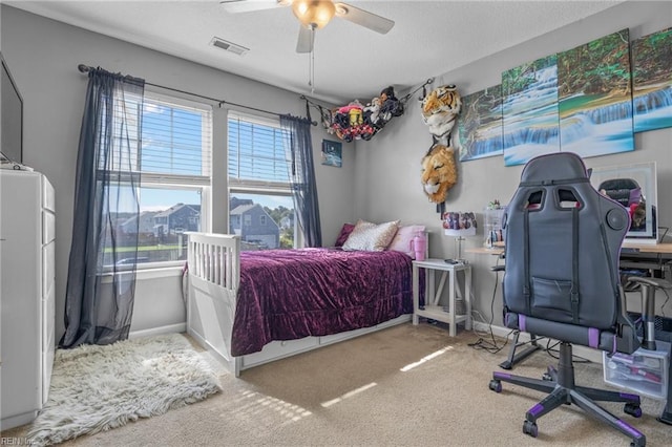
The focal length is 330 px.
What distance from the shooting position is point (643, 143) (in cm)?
217

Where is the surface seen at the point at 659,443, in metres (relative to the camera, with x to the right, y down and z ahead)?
(1.41, 0.96, 1.44)

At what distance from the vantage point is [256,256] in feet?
9.12

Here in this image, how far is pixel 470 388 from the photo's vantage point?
193 centimetres

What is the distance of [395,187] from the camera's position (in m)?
3.79

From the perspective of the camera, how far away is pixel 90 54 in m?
2.57

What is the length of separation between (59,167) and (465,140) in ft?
11.0

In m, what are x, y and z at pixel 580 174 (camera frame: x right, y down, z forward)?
(1.06, -0.21, 1.43)

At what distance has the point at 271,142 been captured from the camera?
362 centimetres

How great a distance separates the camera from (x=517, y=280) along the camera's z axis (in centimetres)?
160

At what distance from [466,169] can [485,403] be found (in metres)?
2.06

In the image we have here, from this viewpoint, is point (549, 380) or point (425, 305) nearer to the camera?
point (549, 380)

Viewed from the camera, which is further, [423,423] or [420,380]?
[420,380]

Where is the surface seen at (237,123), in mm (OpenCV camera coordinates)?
(-1006, -1027, 3385)

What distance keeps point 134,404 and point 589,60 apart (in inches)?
143

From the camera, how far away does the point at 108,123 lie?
2.55m

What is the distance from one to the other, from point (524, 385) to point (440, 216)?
1.85 m

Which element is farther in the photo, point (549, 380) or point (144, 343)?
point (144, 343)

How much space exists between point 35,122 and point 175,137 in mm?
943

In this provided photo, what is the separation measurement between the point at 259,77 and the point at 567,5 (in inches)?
103

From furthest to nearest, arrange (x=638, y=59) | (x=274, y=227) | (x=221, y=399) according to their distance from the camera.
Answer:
1. (x=274, y=227)
2. (x=638, y=59)
3. (x=221, y=399)

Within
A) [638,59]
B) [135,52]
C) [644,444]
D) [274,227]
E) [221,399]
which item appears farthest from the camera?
[274,227]

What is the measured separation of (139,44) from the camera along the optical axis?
2762mm
